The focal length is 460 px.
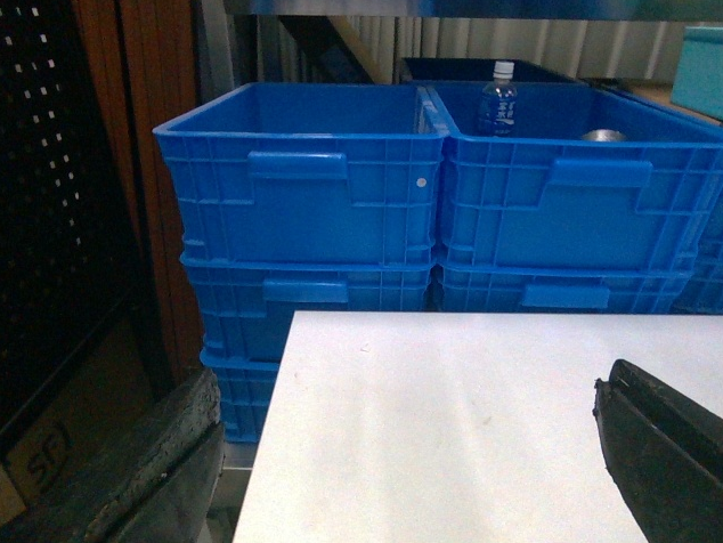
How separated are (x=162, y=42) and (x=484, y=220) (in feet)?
2.171

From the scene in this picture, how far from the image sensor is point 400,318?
0.556m

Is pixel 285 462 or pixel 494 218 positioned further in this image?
pixel 494 218

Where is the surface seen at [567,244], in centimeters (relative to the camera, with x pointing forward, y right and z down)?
(53.6, 24.2, -3.2)

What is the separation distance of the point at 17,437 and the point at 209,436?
0.834 metres

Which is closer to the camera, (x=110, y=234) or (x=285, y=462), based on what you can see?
(x=285, y=462)

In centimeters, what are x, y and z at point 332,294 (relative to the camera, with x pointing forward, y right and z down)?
(56.3, -3.5, 2.9)

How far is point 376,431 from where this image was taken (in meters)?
0.406

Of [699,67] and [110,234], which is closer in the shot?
[699,67]

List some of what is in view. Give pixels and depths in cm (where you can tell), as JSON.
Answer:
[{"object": "dark perforated panel", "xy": [54, 202], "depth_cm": 80.2}, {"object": "shiny steel rail", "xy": [455, 5]}]

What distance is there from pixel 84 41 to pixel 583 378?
3.089 ft

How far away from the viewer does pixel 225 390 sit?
655 mm

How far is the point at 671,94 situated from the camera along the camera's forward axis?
0.688 m

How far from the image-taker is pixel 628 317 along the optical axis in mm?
555

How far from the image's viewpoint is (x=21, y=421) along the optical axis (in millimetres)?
728

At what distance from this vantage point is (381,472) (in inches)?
14.45

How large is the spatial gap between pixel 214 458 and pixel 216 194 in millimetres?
458

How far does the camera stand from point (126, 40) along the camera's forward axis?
81.5 cm
